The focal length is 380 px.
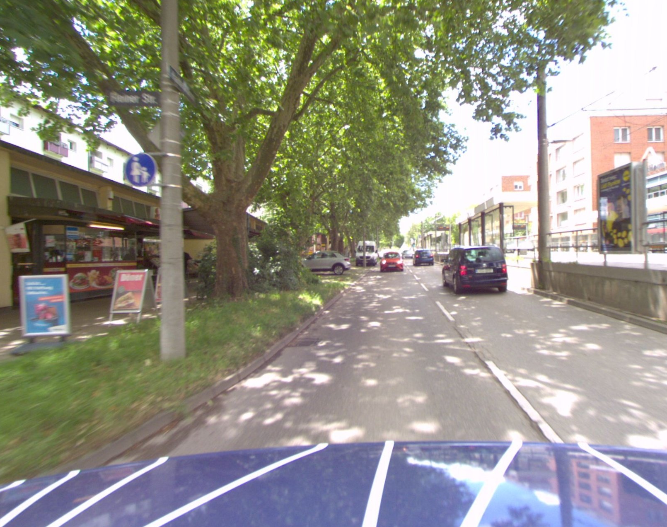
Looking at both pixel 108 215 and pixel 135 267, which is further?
pixel 135 267

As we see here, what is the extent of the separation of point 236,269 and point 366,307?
3.82m

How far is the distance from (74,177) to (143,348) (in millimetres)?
9511

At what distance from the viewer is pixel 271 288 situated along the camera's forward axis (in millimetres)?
11440

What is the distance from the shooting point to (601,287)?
775 centimetres

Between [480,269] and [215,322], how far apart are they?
7062mm

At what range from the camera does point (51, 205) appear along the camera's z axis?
1061 centimetres

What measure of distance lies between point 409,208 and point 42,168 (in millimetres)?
16857

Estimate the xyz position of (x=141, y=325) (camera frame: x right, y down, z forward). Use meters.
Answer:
(-4.09, 1.34, 9.11)

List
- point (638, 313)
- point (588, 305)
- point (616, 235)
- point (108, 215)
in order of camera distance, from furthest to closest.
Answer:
point (108, 215) → point (588, 305) → point (616, 235) → point (638, 313)

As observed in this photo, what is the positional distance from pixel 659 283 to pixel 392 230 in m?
66.7

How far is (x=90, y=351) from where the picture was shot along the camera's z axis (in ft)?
20.5

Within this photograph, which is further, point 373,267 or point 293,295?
point 373,267

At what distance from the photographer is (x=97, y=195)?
14972 mm

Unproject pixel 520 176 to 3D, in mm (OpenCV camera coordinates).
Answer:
(36253, -16637, 67218)

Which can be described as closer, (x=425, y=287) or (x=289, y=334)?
(x=289, y=334)

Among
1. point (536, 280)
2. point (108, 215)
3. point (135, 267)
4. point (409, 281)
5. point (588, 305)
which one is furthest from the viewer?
point (409, 281)

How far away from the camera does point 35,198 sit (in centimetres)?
1204

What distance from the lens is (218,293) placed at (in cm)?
1057

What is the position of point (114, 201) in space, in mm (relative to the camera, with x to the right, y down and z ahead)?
(-8225, -2395, 16059)

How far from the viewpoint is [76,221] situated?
1167 centimetres

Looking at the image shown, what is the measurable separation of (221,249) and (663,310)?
9.98m

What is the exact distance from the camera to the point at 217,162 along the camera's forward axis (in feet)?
30.4
